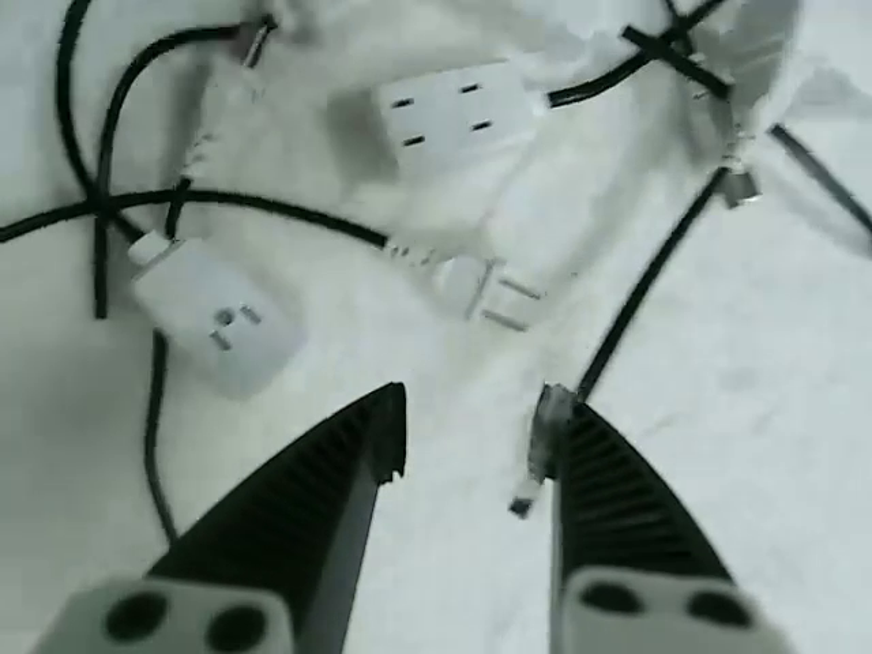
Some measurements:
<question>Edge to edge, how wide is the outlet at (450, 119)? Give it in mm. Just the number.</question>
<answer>29</answer>
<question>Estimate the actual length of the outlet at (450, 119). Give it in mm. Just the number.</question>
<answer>49</answer>
